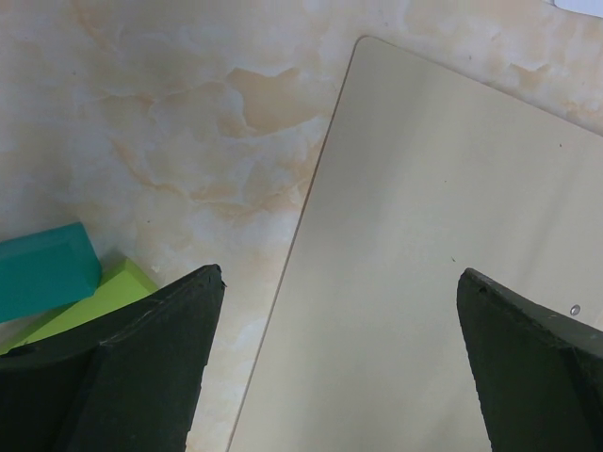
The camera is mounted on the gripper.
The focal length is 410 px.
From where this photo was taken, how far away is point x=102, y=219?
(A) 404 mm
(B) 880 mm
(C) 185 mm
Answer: C
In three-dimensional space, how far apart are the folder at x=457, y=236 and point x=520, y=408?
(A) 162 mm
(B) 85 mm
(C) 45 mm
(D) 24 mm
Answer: A
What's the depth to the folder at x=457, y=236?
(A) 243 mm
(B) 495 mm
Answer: A
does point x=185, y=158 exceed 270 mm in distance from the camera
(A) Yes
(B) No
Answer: B
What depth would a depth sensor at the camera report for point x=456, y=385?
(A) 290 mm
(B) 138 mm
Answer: A
